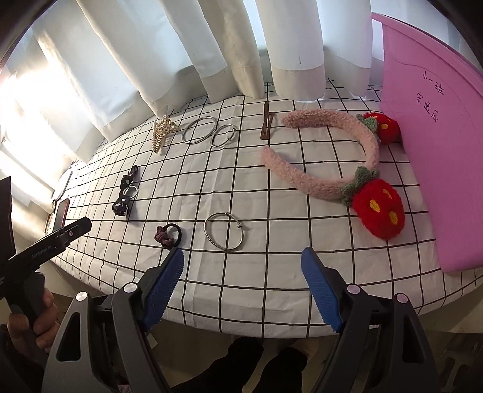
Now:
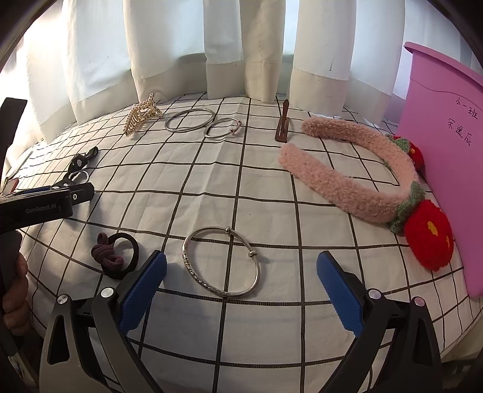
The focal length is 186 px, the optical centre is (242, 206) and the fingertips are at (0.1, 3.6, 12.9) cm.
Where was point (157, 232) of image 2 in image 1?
[190, 219]
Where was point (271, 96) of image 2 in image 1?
[260, 92]
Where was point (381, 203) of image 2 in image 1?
[324, 188]
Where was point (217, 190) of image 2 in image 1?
[220, 188]
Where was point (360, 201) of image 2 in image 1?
[309, 187]
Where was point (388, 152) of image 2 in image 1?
[357, 132]
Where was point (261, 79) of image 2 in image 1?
[247, 81]
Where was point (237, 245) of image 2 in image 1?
[232, 221]
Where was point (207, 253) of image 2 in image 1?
[217, 227]
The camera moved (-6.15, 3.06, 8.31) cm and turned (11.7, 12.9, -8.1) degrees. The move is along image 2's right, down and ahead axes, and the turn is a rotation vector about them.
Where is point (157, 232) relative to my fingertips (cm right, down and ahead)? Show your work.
Same point in image 1: (190, 219)
Lens distortion: too large to triangulate
Depth by eye ~ 12.3 cm
Right of the camera ~ -6.1 cm
Down from the camera ~ 1.9 cm
From the fingertips = (right, down, depth) - fingertips = (-6.1, 1.9, 12.3) - (0.1, 3.6, 12.9) = (-6.2, -1.7, -0.6) cm
Between the fingers? no
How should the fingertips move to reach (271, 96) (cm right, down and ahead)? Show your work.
Same point in image 1: (260, 92)
Lens distortion: large, but it has little effect on this depth
With the camera's turn undone = (260, 92) rotated by (-11.7, -12.9, 8.1) degrees = (230, 140)
Shift in y = 140 - 96 = 44 px
Pixels from centre = 140 - 206 = -66 px
Depth = (focal length * move down - pixels from centre * move ahead) / shift = (186 * 3.06 - (-66) * 8.31) / 44 = (569.16 - (-548.46)) / 44 = 1117.62 / 44 = 25.4 cm
Right of the camera ~ 4.6 cm
Down from the camera ~ -17.1 cm
From the fingertips = (right, down, depth) - fingertips = (4.6, -17.1, 25.4) - (0.1, 3.6, 12.9) = (4.5, -20.7, 12.5) cm
Between the fingers? no
